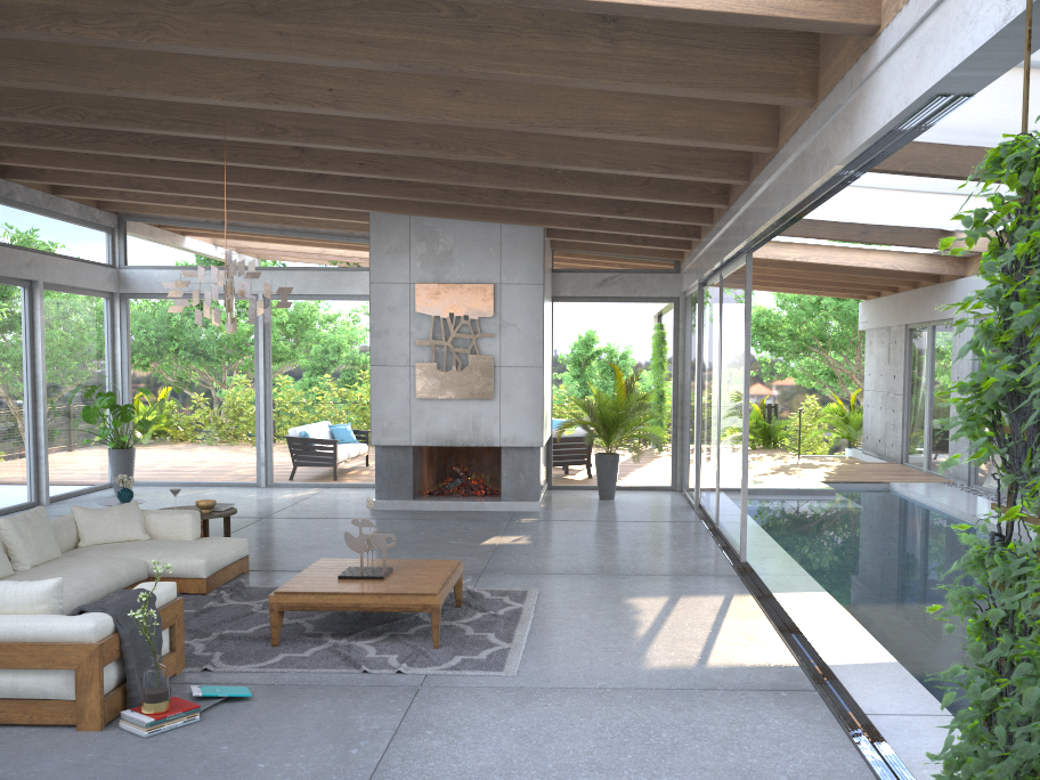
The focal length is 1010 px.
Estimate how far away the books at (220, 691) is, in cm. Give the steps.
Endpoints: (191, 691), (249, 691)
Actual size ≈ 30.6 cm
Size in pixels = 249 - 191 = 58 px
Depth = focal length * actual size / size in pixels = 1010 * 30.6 / 58 = 532.9 cm
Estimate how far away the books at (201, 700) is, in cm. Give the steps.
Endpoints: (183, 695), (220, 703)
Actual size ≈ 19.1 cm
Size in pixels = sqrt((220 - 183)^2 + (703 - 695)^2) = 38 px
Depth = focal length * actual size / size in pixels = 1010 * 19.1 / 38 = 507.7 cm
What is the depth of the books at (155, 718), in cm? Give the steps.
Endpoints: (120, 717), (199, 713)
Actual size ≈ 38.2 cm
Size in pixels = sqrt((199 - 120)^2 + (717 - 713)^2) = 79 px
Depth = focal length * actual size / size in pixels = 1010 * 38.2 / 79 = 488.4 cm
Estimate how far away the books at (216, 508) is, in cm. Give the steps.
Endpoints: (197, 507), (235, 507)
Actual size ≈ 34.2 cm
Size in pixels = 235 - 197 = 38 px
Depth = focal length * actual size / size in pixels = 1010 * 34.2 / 38 = 909.0 cm
